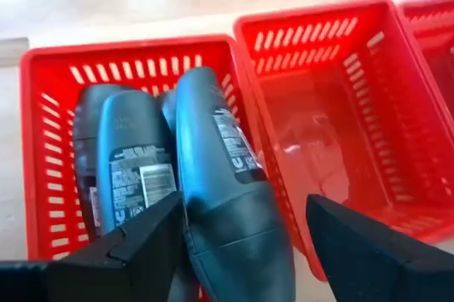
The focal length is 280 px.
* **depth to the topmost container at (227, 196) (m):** 0.117
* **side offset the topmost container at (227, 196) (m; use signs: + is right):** -0.007
